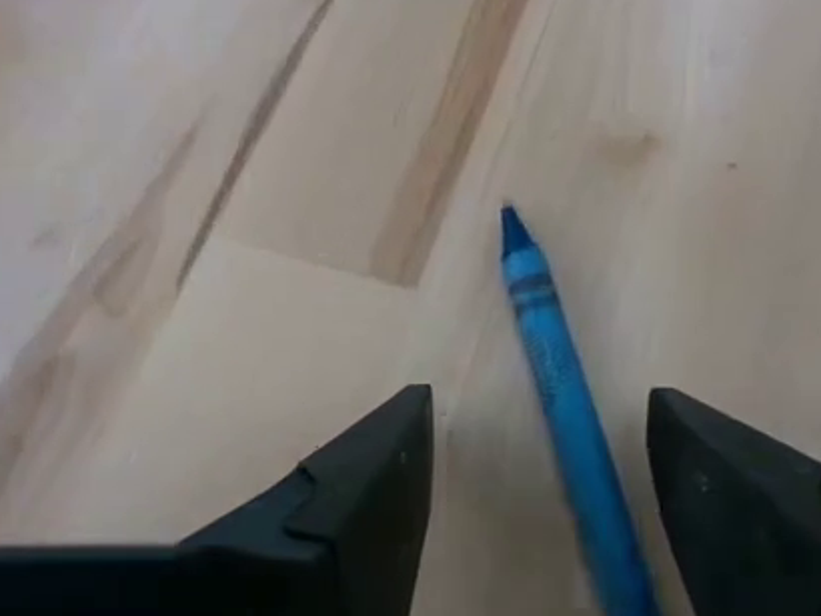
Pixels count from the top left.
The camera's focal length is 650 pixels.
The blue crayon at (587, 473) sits 0.012m from the gripper's fingertips.
